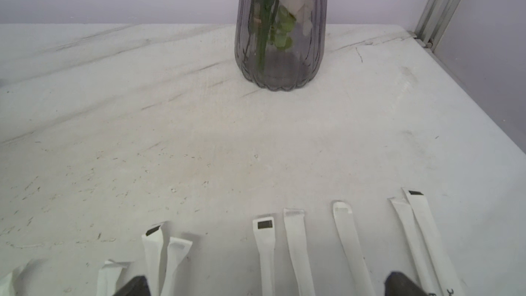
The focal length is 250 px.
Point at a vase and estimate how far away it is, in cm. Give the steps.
Position in the image: (279, 43)
Edges: (238, 5), (326, 10)
Apparent span = sqrt((326 - 238)**2 + (10 - 5)**2) = 88 px
True span ~ 9.1 cm
Depth = focal length * true span / apparent span = 250 * 9.1 / 88 = 25.9 cm
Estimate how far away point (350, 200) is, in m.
0.199
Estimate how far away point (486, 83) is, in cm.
31.8
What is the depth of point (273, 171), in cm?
21.3
